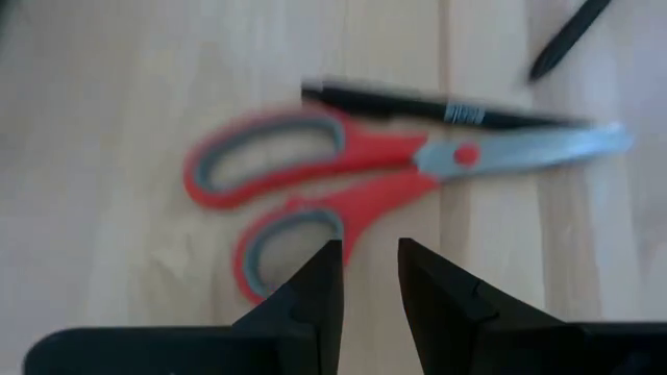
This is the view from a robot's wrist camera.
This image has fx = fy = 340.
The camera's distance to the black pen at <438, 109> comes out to 15 cm.
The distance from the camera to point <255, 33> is 15 cm.
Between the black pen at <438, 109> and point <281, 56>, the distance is 8 cm.
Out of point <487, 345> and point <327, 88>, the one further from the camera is point <327, 88>.
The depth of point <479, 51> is 16 cm.
